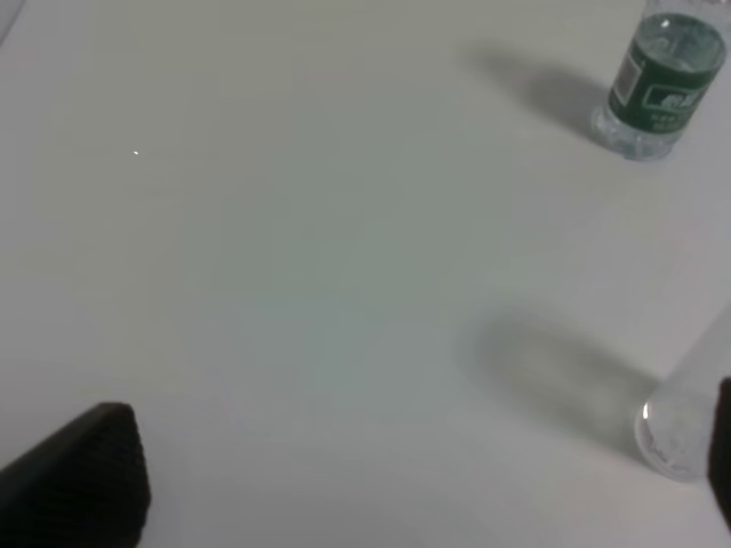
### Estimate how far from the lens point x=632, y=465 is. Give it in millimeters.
I'd estimate 328 mm.

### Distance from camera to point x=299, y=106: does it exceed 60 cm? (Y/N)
N.

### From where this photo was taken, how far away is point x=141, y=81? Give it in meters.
It's 0.460 m away.

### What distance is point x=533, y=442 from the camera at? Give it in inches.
About 13.1 in from the camera.

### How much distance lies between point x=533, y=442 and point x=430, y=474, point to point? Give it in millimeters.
approx 53 mm

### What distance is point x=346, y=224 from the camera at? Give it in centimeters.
I'd estimate 40.1 cm.

